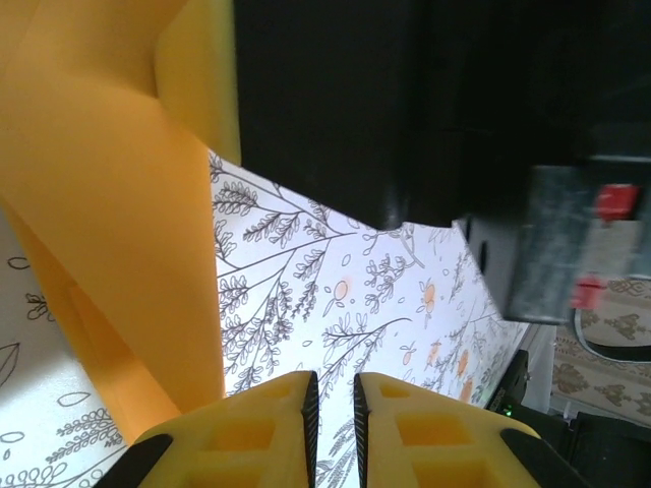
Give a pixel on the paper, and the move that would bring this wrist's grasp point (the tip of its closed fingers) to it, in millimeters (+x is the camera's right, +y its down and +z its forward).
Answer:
(101,202), offset (-58, -45, 3)

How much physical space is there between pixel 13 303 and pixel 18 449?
0.035m

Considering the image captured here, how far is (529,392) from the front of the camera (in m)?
0.550

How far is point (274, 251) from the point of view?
14.3cm

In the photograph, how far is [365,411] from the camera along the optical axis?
7.3 centimetres

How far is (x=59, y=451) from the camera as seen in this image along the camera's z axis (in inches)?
3.86

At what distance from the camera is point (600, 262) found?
5.6cm

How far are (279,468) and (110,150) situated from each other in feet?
0.269

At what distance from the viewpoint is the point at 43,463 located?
96 millimetres

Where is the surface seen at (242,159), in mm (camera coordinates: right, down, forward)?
(-17, -17, 80)

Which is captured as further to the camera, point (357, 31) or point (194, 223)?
point (194, 223)

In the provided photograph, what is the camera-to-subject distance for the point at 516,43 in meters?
0.065

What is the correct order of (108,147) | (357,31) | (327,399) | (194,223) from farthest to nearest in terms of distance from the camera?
(327,399) > (194,223) > (108,147) > (357,31)

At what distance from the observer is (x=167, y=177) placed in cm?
10.7

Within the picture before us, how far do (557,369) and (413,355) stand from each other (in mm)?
606

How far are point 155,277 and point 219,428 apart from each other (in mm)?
55

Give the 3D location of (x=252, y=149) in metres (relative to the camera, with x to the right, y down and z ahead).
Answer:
(-0.015, -0.019, 0.079)

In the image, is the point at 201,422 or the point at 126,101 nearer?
the point at 201,422
